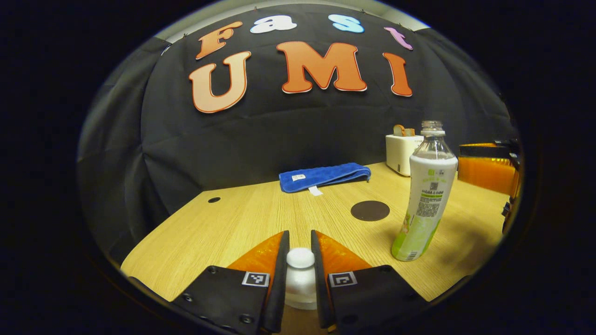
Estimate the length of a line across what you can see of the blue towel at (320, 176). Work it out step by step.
Physical size ~ 34.7 cm
Opposite edges: (280, 183), (369, 169)
Size in pixels = sqrt((369 - 280)**2 + (183 - 169)**2) = 90 px
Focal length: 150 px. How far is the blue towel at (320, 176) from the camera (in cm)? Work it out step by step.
Depth = focal length * physical size / size in pixels = 150 * 34.7 / 90 = 57.8 cm
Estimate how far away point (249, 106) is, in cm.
53.9
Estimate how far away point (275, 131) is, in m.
0.58
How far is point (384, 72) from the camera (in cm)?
42.4
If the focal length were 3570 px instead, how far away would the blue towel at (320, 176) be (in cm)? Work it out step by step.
Depth = focal length * physical size / size in pixels = 3570 * 34.7 / 90 = 1376.4 cm
